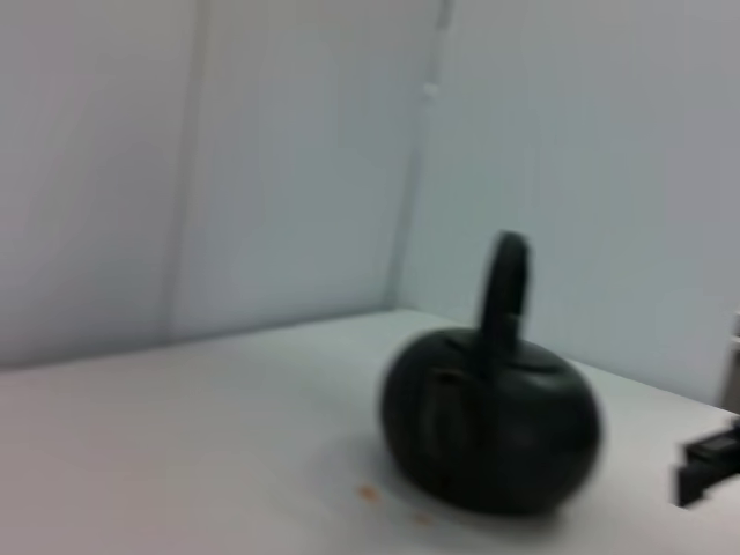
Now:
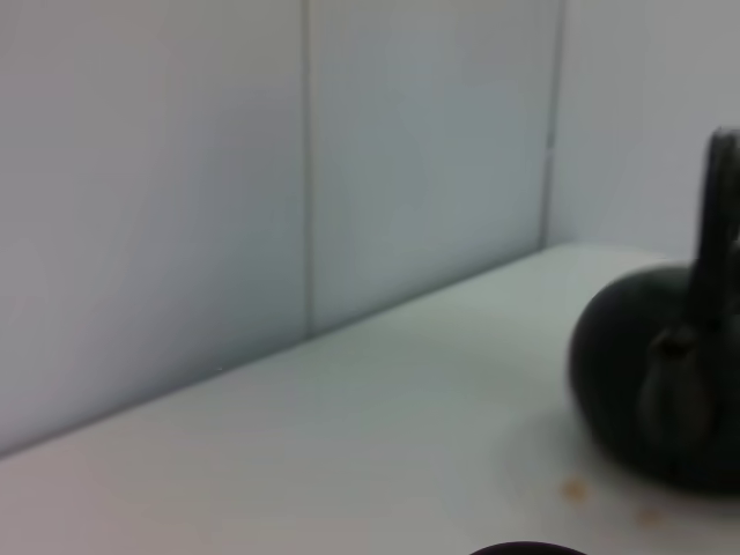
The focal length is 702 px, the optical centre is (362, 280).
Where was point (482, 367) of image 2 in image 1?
[314, 394]
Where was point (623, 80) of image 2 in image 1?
[475, 179]
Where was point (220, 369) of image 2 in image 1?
[74, 360]
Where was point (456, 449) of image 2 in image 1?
[278, 452]
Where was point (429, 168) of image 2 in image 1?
[301, 218]
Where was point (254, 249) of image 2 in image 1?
[130, 256]
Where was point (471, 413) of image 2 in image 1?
[297, 428]
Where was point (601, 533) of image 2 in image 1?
[379, 525]
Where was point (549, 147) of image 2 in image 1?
[408, 222]
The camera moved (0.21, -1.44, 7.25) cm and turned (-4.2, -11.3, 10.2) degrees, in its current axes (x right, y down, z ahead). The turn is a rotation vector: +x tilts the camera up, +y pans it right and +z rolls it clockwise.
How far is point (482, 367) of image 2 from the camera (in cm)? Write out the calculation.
In image 1: (314, 394)
Lens distortion: small
Without the rotation = (314, 394) rotated by (4.2, 11.3, -10.2) degrees = (469, 337)
Shift in y = 337 - 367 = -30 px
Pixels from centre = 337 - 280 = 57 px
Depth = (focal length * move down - pixels from centre * move ahead) / shift = (702 * (-1.44) - 57 * 7.25) / (-30) = (-1010.88 - 413.25) / (-30) = -1424.13 / (-30) = 47.5 cm
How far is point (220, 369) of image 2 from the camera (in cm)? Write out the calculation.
In image 1: (74, 360)
Lens distortion: small
Without the rotation = (74, 360) rotated by (4.2, 11.3, -10.2) degrees = (239, 340)
Shift in y = 340 - 369 = -29 px
Pixels from centre = 340 - 280 = 60 px
Depth = (focal length * move down - pixels from centre * move ahead) / shift = (702 * (-1.44) - 60 * 7.25) / (-29) = (-1010.88 - 435) / (-29) = -1445.88 / (-29) = 49.9 cm
